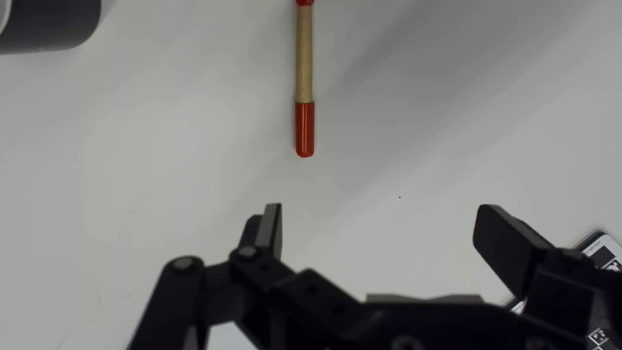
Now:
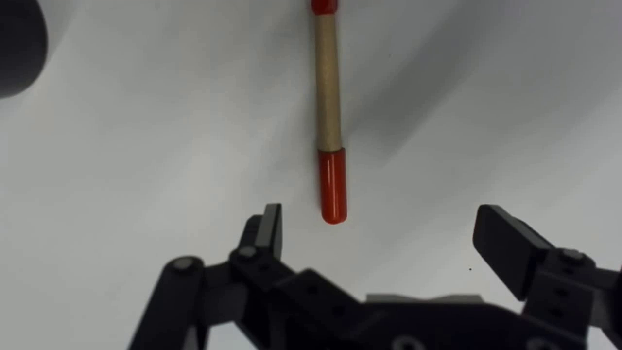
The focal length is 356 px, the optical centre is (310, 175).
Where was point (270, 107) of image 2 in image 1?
[262, 69]
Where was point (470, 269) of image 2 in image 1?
[401, 197]
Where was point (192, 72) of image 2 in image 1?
[207, 40]
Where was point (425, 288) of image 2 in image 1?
[369, 210]
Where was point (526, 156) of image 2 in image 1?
[440, 115]
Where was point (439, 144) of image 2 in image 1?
[380, 102]
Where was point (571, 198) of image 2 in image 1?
[470, 146]
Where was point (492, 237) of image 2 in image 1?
on the gripper
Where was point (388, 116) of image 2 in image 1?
[346, 80]
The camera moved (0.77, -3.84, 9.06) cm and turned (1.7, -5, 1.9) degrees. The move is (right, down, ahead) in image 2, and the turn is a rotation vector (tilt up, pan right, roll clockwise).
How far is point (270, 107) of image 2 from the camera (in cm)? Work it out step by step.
In image 1: (262, 69)
Lens distortion: small
With the camera's turn undone = (262, 69) rotated by (-1.7, 5, -1.9) degrees = (290, 82)
Disparity in y = 82 − 107 = -25 px
Pixels from centre = 82 − 175 = -93 px
Depth = (focal length × move down − pixels from centre × move ahead) ÷ disparity = (356 × (-3.84) − (-93) × 9.06) ÷ (-25) = (-1367.04 − (-842.58)) ÷ (-25) = -524.46 ÷ (-25) = 21.0 cm
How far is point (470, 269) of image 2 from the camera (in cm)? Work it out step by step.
In image 1: (401, 197)
Lens distortion: small
With the camera's turn undone = (401, 197) rotated by (-1.7, 5, -1.9) degrees = (436, 205)
Disparity in y = 205 − 269 = -64 px
Pixels from centre = 205 − 175 = 30 px
Depth = (focal length × move down − pixels from centre × move ahead) ÷ disparity = (356 × (-3.84) − 30 × 9.06) ÷ (-64) = (-1367.04 − 271.8) ÷ (-64) = -1638.84 ÷ (-64) = 25.6 cm
